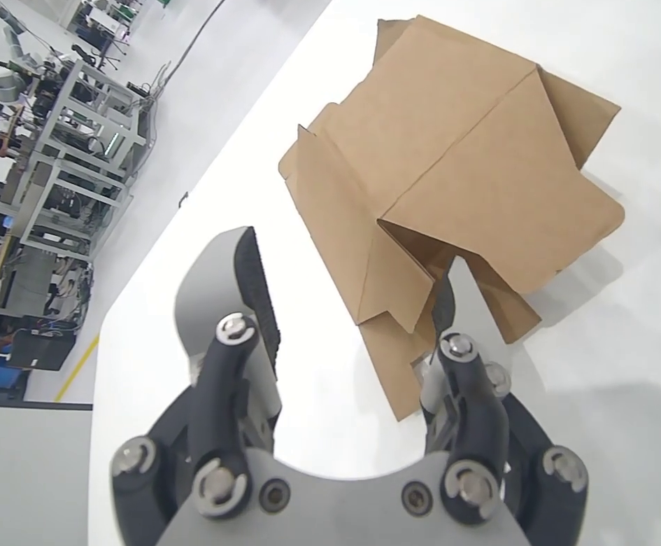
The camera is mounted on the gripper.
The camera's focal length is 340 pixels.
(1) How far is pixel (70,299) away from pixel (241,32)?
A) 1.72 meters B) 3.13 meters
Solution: B
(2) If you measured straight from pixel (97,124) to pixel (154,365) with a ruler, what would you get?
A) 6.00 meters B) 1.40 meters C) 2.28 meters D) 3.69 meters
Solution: D
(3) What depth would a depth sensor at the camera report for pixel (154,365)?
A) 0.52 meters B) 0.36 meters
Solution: B
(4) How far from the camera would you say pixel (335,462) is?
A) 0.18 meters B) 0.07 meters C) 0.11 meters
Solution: A
